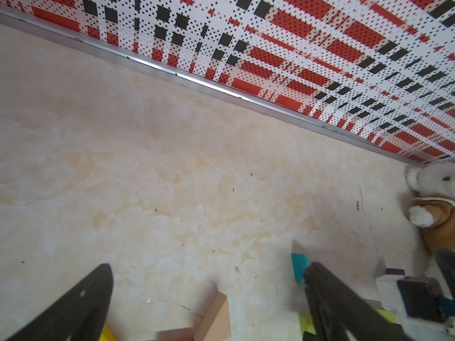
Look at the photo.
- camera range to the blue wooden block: 31.3 cm
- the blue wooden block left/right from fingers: right: 14.5 cm
